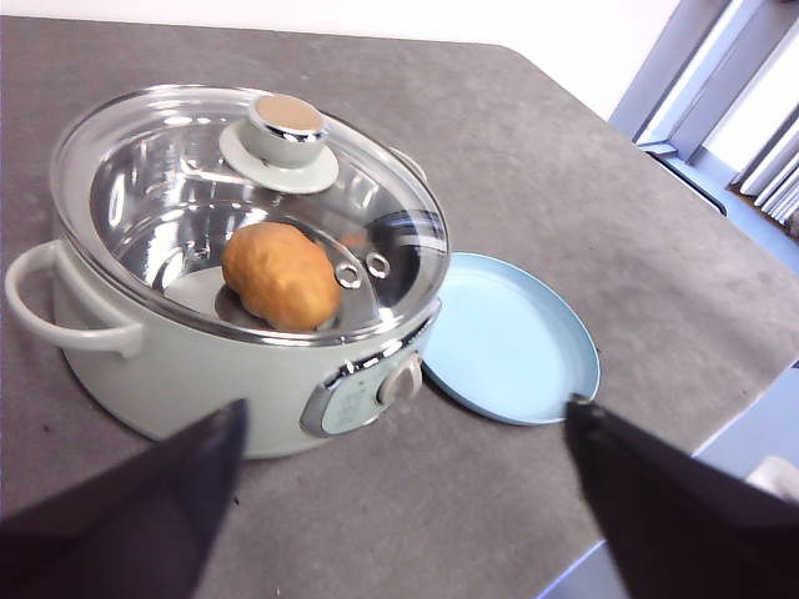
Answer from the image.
Query: To have a horizontal scan of the image reach the lid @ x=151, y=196 only after the potato, should it begin at the right or left edge?
Result: right
Query: If the arm was aimed at the potato but stopped at the lid, on which side of its target did it miss, right or left?
Result: left
